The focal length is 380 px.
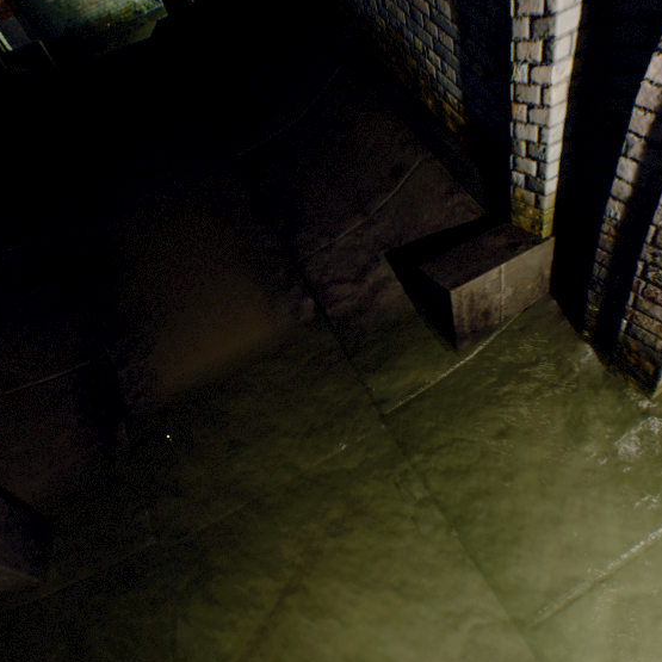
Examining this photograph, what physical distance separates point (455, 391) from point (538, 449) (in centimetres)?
58

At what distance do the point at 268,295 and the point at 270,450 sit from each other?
4.02 ft

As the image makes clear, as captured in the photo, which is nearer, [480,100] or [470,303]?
[470,303]

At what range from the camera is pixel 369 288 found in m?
2.97

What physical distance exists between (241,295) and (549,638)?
2752mm

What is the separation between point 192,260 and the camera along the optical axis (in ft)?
11.0

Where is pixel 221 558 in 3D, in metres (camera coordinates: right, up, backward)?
(-0.67, -1.38, -2.39)

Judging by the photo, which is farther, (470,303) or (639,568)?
(470,303)

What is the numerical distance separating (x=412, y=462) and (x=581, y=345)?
122 cm

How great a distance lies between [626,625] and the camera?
1.61 meters

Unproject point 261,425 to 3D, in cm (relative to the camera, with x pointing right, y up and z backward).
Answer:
(-50, -67, -277)

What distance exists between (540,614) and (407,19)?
362cm

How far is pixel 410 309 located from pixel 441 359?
43 cm

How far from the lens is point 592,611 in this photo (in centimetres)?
167

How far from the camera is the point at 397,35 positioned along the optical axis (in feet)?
9.35

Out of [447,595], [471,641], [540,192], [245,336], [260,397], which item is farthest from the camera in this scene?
[245,336]

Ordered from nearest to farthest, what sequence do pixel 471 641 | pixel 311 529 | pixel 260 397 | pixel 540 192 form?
pixel 471 641 < pixel 540 192 < pixel 311 529 < pixel 260 397

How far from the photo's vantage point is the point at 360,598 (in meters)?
2.05

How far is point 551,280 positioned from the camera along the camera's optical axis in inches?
96.2

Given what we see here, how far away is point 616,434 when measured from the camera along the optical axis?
6.49 feet

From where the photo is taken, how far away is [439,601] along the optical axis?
76.6 inches

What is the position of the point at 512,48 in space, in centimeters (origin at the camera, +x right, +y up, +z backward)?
(87, 137, -178)

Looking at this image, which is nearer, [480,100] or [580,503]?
[580,503]
